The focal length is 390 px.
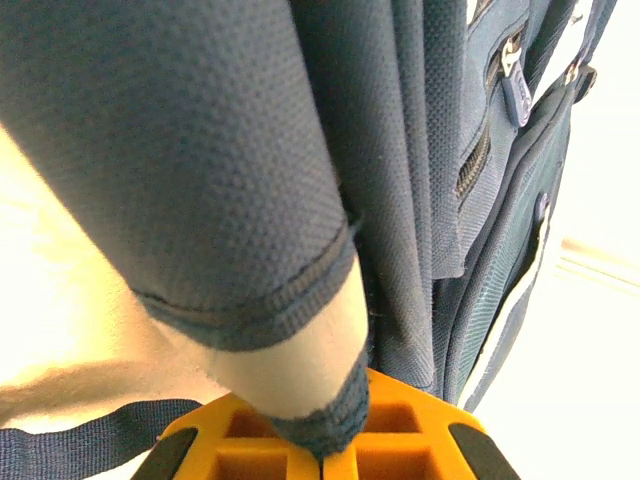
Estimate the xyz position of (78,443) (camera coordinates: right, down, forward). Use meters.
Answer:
(-0.092, 0.080, 0.149)

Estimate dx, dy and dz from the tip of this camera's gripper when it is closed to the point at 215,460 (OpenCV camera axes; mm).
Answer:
(-16, -1, -37)

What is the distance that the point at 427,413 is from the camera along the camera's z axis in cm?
6.6

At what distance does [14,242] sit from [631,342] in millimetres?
877

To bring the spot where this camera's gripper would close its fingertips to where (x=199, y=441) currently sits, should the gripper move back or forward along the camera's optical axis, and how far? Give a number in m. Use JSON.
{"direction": "back", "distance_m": 0.033}

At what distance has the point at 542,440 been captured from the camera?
2.158 feet

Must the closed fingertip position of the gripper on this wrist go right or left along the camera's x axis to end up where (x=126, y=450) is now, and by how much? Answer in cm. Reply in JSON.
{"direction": "left", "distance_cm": 7.9}

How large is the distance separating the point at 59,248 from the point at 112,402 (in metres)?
0.08

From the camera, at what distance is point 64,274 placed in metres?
0.14

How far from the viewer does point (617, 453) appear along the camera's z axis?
61.0 centimetres

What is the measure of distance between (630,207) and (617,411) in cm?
33.8

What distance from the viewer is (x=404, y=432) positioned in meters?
0.07

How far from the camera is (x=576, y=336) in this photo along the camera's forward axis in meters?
0.72

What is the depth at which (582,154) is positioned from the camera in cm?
61.5

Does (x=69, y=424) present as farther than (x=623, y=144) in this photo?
No

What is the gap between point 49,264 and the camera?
138mm

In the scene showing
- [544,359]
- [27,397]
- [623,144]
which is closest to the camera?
[27,397]

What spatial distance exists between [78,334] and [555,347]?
806mm

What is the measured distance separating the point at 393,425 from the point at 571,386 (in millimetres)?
785

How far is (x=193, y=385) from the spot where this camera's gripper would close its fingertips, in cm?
13.7

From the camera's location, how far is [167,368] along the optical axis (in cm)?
19.1

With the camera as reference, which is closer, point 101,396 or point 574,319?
point 101,396

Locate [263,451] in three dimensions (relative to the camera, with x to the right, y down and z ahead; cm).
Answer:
(-0.8, 3.2, 5.8)

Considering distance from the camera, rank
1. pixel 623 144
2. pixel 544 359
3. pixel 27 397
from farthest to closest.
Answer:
pixel 544 359, pixel 623 144, pixel 27 397

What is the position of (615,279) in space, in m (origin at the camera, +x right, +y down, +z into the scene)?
(0.575, 0.081, 0.739)

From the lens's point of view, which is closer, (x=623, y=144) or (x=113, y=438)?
(x=113, y=438)
